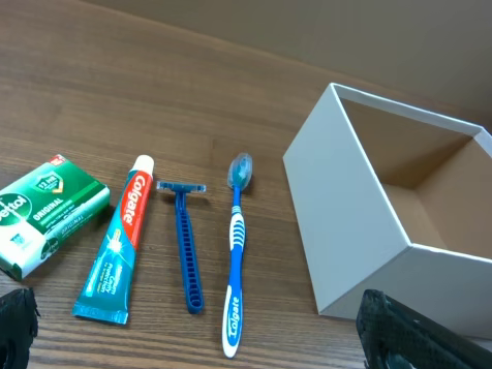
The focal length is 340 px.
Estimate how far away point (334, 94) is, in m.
0.301
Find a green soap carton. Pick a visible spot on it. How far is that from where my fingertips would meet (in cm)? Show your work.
Where the fingertips would meet: pixel (195, 305), depth ≈ 9.5 cm
Green soap carton: pixel (16, 226), depth ≈ 21.3 cm
Ahead = object depth − fingertip depth = 21.3 − 9.5 = 11.8 cm
Right of the fingertips ≈ -11.6 cm
Down from the fingertips ≈ -0.8 cm
Straight-line distance = √(ahead² + right² + down²) = √(11.8² + (-11.6)² + (-0.8)²) = 16.6 cm
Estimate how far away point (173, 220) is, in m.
0.287
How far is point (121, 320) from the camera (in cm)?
21.5
